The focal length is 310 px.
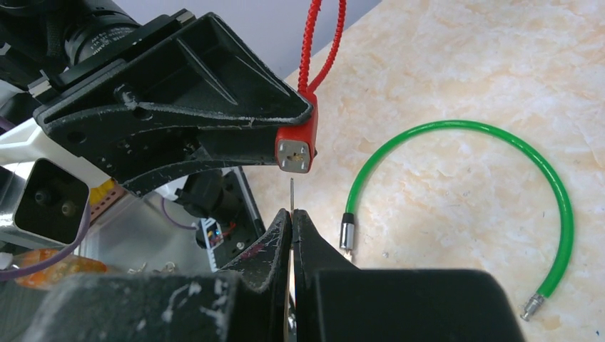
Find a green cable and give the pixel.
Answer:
(442, 125)

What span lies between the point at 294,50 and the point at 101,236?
72.7 centimetres

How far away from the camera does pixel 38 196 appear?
0.540 ft

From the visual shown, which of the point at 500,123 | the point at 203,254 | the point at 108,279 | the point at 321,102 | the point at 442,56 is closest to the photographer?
the point at 108,279

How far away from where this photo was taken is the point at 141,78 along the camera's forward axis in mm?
156

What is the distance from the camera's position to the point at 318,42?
2.554 ft

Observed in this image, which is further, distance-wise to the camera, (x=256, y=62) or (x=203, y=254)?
(x=203, y=254)

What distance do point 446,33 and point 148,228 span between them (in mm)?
797

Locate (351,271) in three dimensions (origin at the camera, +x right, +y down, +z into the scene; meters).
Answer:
(0.005, 0.011, 0.034)

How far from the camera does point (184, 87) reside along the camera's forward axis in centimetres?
16.0

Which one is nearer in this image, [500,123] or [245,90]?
[245,90]

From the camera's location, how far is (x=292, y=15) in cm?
71.9

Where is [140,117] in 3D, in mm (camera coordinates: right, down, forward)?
(-79, -27, 148)

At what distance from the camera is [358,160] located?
1.832 feet

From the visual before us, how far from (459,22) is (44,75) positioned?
66.3cm

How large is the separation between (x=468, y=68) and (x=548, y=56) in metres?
0.111

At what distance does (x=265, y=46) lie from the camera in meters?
0.748

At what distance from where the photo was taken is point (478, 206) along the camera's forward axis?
1.398 ft
